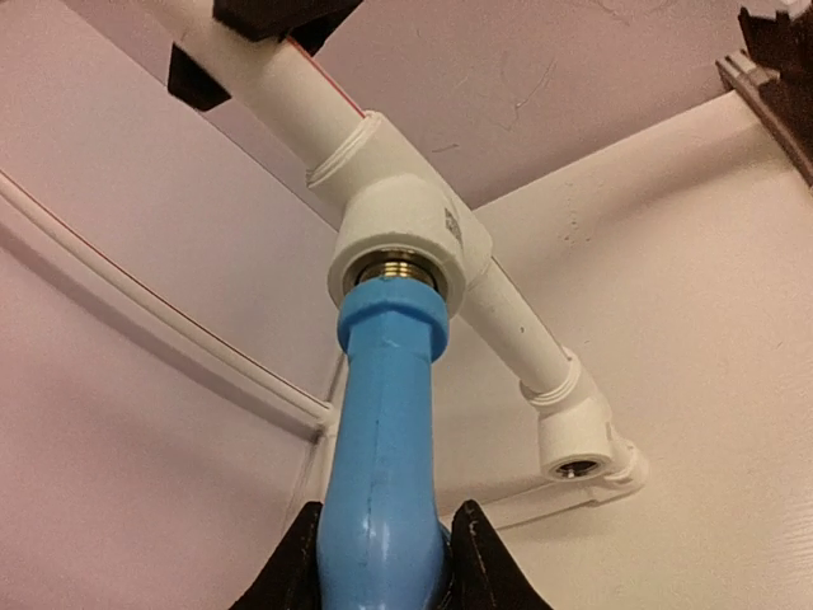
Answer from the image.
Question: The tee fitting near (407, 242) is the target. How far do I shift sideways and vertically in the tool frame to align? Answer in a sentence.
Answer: The in-plane displacement from the gripper axis to the tee fitting near (407, 242) amounts to 0.2 centimeters right and 5.3 centimeters up.

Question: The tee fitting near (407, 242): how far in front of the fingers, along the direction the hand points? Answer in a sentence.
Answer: Moving straight along its axis, the tool tip reaches the level of the tee fitting near (407, 242) after 4.1 centimeters.

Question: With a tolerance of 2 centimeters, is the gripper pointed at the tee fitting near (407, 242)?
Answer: no

